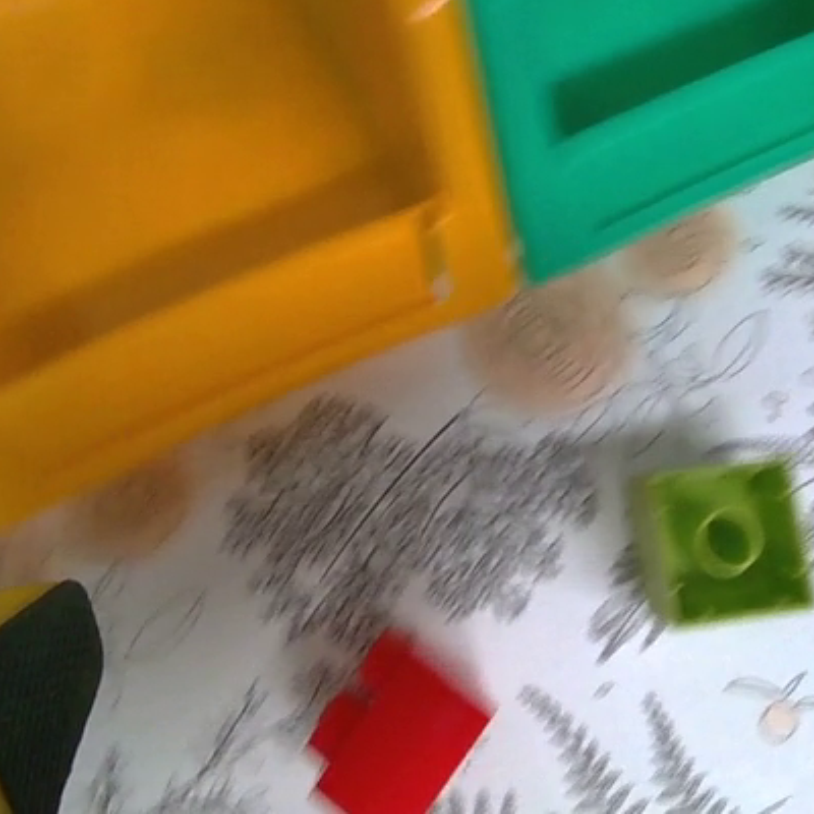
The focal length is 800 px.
If a gradient fades the image to black at its bottom edge, which of the light green brick near (729, 540) or the red brick near (399, 733) would be dimmed more? the red brick
To crop the light green brick near (729, 540) out of this picture while leaving the red brick near (399, 733) in, which edge, right or left, should the crop come from? right
If a horizontal line swept up the image from its bottom edge, which would it touch first, the red brick near (399, 733) or the light green brick near (729, 540)? the red brick
Suppose someone exchanges the positions of the red brick near (399, 733) and the light green brick near (729, 540); where would the light green brick near (729, 540) sit relative to the red brick near (399, 733) in the photo, right or left? left
